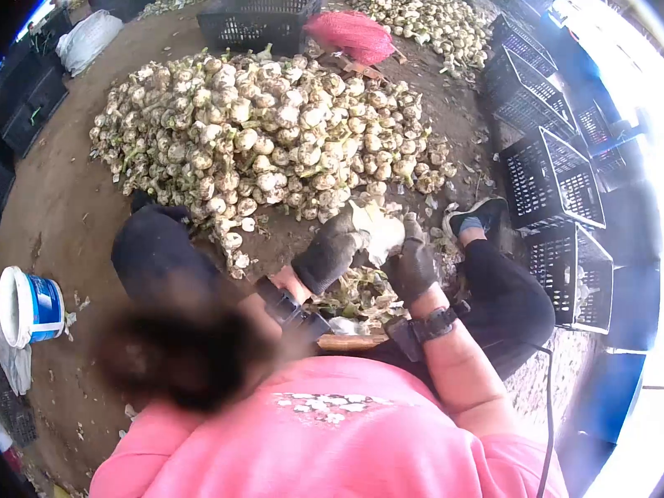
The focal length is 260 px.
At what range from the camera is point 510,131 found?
79.6 centimetres

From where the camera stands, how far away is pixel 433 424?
164mm

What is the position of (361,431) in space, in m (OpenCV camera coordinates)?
(0.022, 0.140, 0.159)

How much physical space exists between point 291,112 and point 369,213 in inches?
13.96

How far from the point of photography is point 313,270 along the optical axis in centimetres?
31.7

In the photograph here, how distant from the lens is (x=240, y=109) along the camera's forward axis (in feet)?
1.660

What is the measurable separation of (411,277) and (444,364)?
13.4 centimetres

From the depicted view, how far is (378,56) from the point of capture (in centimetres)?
58.4

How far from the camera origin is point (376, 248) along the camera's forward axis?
34.5 cm

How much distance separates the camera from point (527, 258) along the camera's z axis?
672 millimetres

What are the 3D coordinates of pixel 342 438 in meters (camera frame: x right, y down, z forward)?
(0.006, 0.140, 0.151)

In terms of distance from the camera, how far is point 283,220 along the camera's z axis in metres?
0.668

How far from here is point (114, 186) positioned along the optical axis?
611mm

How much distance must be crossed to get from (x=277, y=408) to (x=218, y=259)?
0.520m

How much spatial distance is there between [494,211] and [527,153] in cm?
25.0

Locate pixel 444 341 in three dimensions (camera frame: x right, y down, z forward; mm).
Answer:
(153, 125, 308)

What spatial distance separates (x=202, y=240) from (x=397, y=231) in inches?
20.64

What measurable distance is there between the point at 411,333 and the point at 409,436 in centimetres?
18.6
